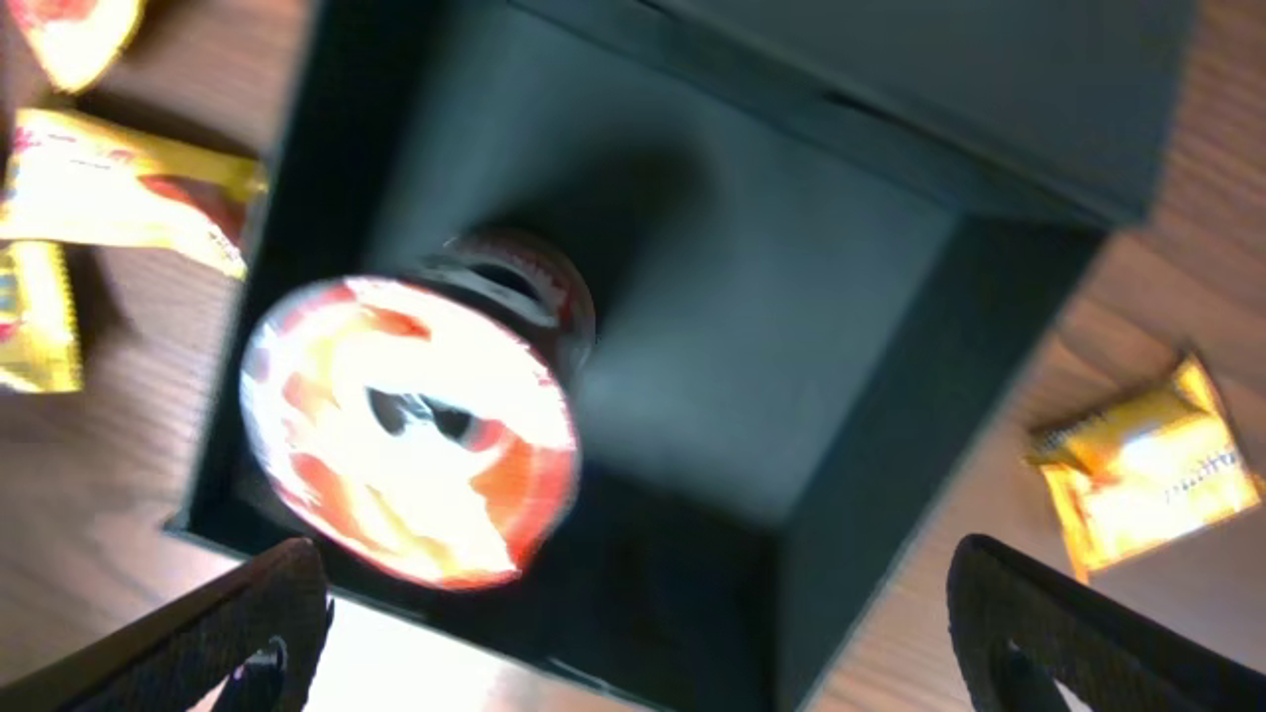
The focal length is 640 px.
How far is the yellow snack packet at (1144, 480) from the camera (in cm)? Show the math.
True span ≈ 5.2 cm
Edges: (1110, 405), (1171, 538)
Apparent span = √((1171 − 1110)² + (538 − 405)²) = 146 px
Depth = focal length × true span ÷ apparent span = 640 × 5.2 ÷ 146 = 22.8 cm
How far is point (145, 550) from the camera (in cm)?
27.6
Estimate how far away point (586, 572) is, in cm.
24.4
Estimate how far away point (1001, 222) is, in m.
0.200
